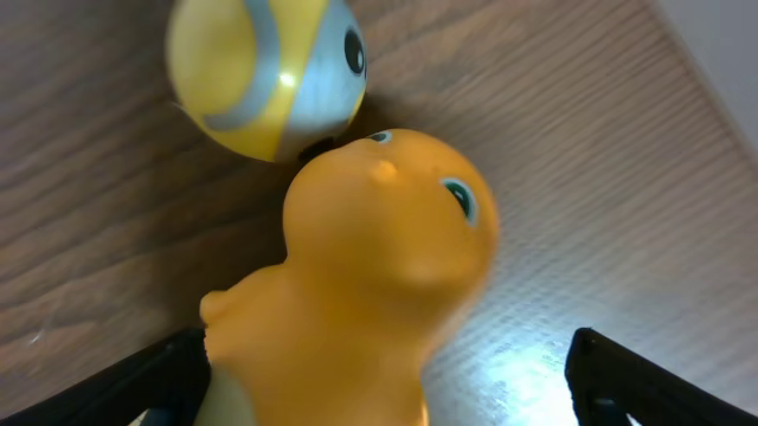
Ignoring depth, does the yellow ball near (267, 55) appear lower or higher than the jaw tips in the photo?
Higher
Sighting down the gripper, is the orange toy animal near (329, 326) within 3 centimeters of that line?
Yes
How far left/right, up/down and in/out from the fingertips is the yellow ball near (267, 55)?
Left by 2.7 centimeters, up by 6.6 centimeters and forward by 3.1 centimeters
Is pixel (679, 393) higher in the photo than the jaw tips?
No
